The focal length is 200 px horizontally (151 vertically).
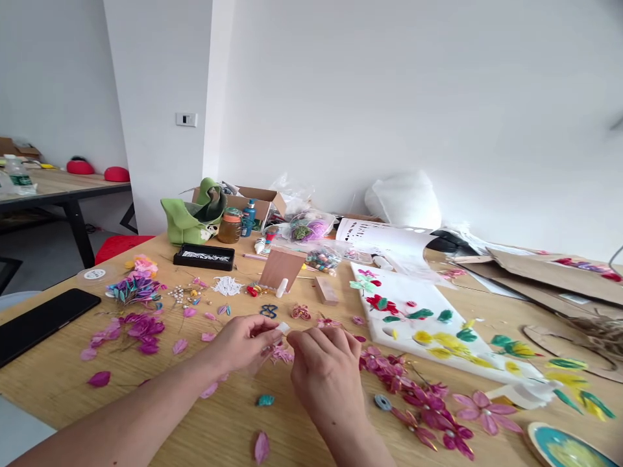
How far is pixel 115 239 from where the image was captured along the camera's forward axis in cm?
84.4

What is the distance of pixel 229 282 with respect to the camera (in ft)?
1.532

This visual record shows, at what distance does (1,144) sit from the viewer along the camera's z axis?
0.771 m

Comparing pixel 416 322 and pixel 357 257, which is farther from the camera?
pixel 357 257

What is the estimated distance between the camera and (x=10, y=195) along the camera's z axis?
49.0 centimetres

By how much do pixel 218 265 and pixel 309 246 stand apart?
363mm

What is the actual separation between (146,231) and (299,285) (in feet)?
4.743

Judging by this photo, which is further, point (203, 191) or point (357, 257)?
point (357, 257)

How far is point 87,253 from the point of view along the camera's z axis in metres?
0.891

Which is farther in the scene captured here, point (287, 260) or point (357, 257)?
point (357, 257)

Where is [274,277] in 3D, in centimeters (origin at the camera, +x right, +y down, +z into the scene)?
(-8.4, 13.8, 47.9)

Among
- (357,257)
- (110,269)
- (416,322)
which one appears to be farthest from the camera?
(357,257)

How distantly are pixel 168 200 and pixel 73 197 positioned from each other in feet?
2.914

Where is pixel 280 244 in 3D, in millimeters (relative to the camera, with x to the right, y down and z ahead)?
(-110, 53, 763)

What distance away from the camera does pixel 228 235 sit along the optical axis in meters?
0.646

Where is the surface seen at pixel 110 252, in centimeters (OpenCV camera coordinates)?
(-94.6, 12.4, 73.1)

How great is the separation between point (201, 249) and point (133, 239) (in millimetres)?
775

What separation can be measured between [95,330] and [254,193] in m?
0.777

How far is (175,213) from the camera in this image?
440mm

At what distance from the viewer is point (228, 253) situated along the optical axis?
0.572 meters

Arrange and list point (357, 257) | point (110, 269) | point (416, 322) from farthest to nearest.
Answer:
1. point (357, 257)
2. point (416, 322)
3. point (110, 269)

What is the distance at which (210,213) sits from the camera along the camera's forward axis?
0.663 meters

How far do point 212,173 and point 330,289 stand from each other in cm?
107.1
